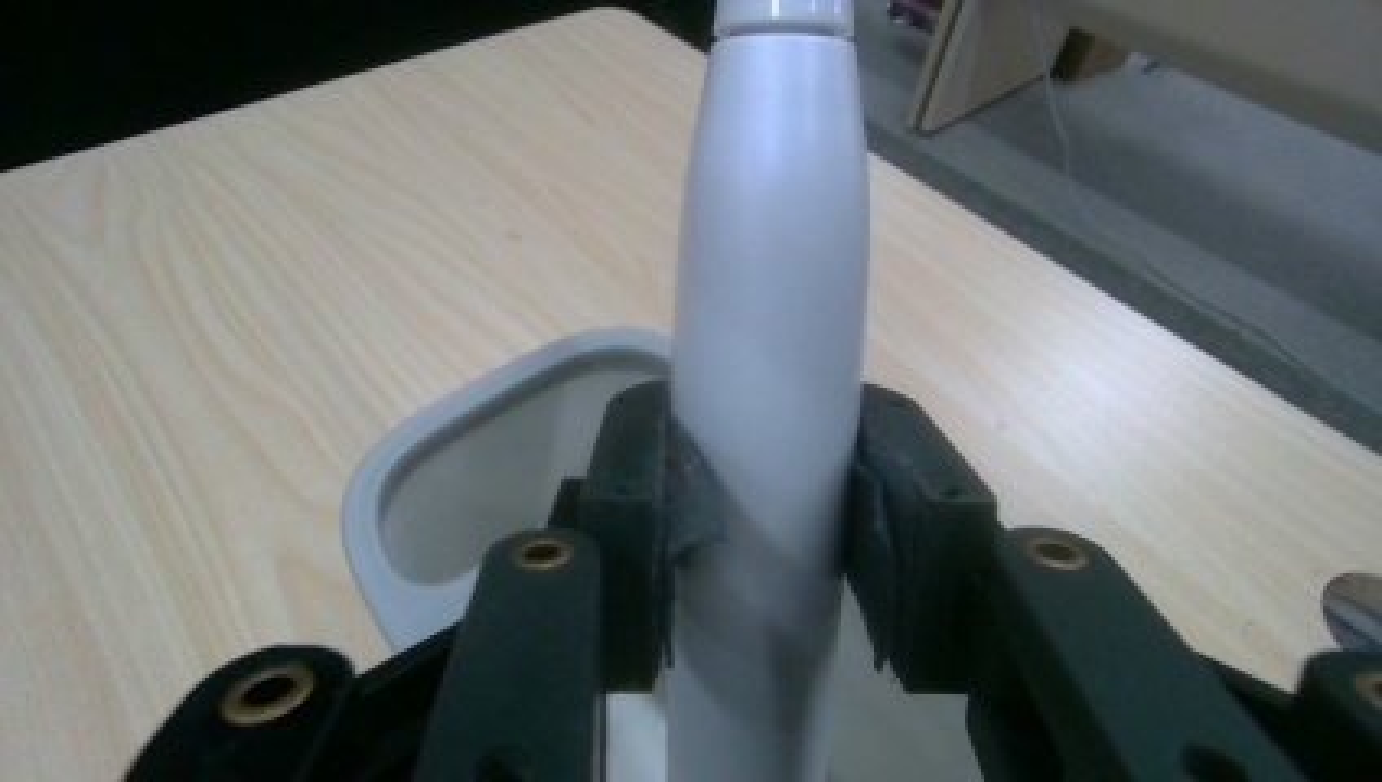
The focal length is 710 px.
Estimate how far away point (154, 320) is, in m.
0.285
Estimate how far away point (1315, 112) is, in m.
1.013
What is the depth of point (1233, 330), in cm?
111.9
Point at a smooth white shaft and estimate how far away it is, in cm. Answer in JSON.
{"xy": [774, 210], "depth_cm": 8.2}
